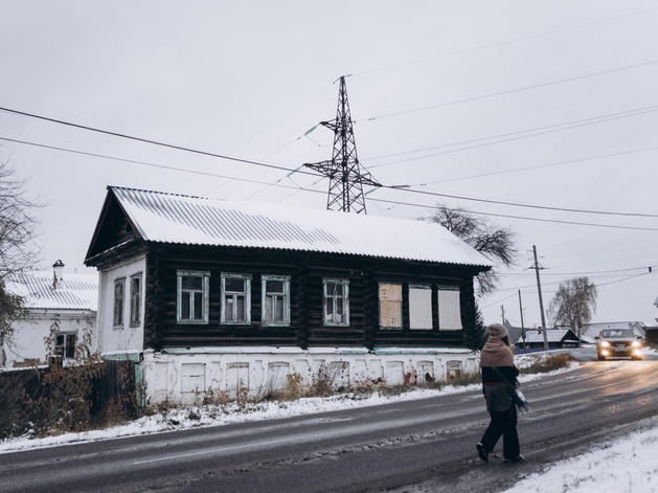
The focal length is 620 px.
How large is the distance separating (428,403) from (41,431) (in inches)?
361

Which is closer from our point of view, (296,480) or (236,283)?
(296,480)

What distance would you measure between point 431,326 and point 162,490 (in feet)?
61.4

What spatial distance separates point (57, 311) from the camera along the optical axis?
35500 millimetres

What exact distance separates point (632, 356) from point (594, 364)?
416 centimetres

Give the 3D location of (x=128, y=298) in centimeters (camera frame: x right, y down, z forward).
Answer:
(-652, 170, 2025)

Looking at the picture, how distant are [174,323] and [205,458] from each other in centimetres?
1033

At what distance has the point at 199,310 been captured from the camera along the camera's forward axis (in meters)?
19.5

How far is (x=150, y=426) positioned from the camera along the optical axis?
13.8m

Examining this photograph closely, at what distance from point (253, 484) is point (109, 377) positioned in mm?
12467

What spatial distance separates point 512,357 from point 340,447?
3.02 meters

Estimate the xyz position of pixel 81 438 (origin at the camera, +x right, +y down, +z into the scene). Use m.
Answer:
(-5.01, 3.87, 12.61)

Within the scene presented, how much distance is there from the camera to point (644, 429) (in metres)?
10.4

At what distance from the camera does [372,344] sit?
2291 centimetres

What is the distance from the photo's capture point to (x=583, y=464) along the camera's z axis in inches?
303

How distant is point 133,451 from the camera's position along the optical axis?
1006 cm

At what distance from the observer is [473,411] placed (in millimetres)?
13398

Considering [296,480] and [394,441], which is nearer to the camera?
[296,480]

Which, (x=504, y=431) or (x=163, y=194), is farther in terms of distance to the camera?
(x=163, y=194)

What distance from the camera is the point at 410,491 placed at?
22.5 ft

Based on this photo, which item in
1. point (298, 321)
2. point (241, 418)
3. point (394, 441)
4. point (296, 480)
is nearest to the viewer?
point (296, 480)

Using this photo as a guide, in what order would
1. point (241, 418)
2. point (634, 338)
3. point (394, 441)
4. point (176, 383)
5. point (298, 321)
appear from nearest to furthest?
point (394, 441), point (241, 418), point (176, 383), point (298, 321), point (634, 338)

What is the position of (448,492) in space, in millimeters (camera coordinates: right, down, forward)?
(1295, 2669, 6770)
